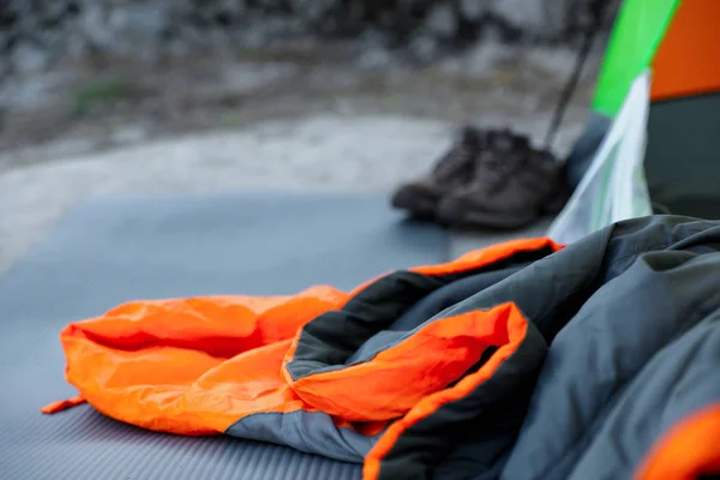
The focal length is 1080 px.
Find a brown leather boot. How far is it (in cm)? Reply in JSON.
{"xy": [507, 186], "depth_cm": 203.2}
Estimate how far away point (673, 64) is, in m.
1.816
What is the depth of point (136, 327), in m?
1.446
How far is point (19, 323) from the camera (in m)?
1.724
